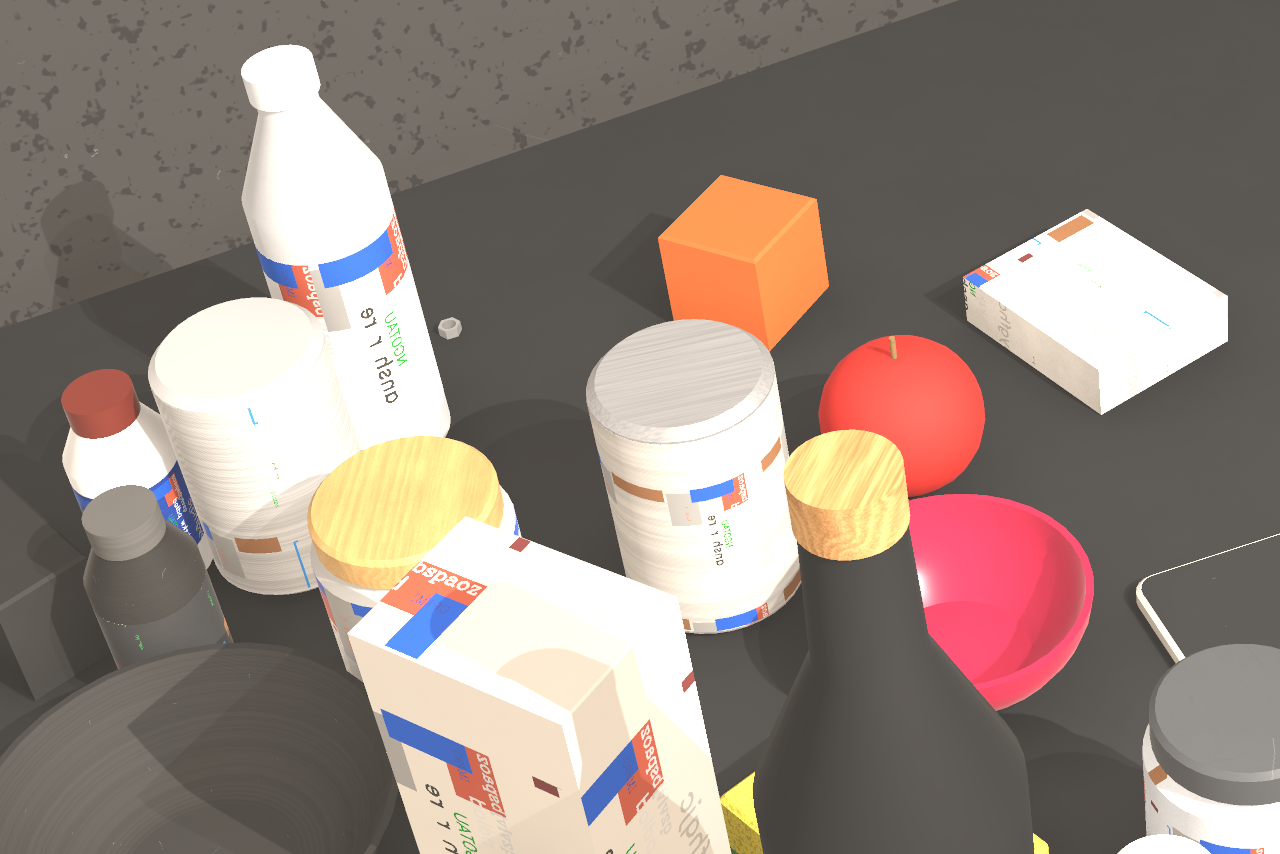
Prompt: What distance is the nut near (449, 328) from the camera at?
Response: 47.4 inches

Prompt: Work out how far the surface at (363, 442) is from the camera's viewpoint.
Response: 44.0 inches

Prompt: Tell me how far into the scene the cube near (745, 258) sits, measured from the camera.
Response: 44.1 inches

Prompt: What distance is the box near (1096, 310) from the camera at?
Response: 43.1 inches

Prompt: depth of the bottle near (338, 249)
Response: 41.4 inches

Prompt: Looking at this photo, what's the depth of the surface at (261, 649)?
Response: 38.9 inches

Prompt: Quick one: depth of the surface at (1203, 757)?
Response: 31.0 inches

